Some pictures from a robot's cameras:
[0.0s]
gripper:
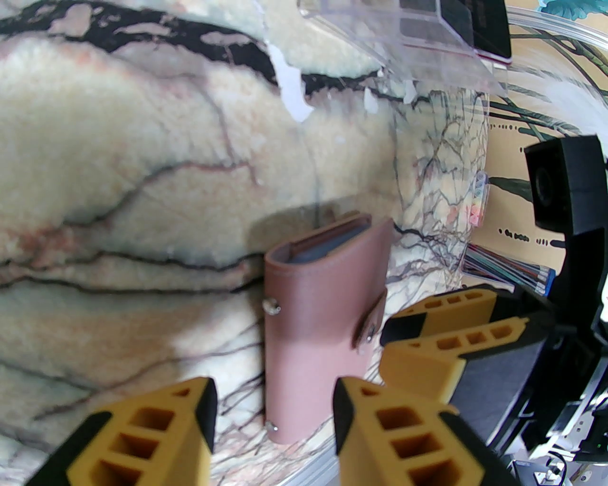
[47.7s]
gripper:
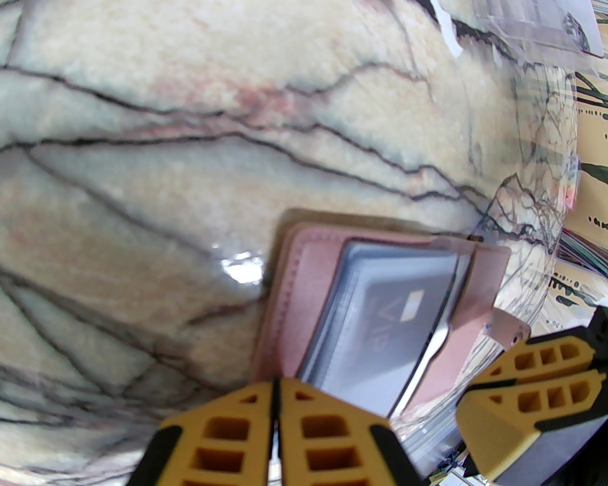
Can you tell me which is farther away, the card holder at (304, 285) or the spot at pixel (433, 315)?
spot at pixel (433, 315)

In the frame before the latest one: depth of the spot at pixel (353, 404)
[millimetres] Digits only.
69

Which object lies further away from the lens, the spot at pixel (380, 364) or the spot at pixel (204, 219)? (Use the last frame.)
spot at pixel (380, 364)

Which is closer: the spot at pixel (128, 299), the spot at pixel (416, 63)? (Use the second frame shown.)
spot at pixel (128, 299)

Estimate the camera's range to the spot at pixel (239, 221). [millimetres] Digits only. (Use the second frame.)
71

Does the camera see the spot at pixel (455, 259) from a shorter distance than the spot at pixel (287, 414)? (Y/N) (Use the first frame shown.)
N

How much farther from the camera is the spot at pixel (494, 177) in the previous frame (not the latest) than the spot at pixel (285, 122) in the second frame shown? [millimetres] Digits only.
492

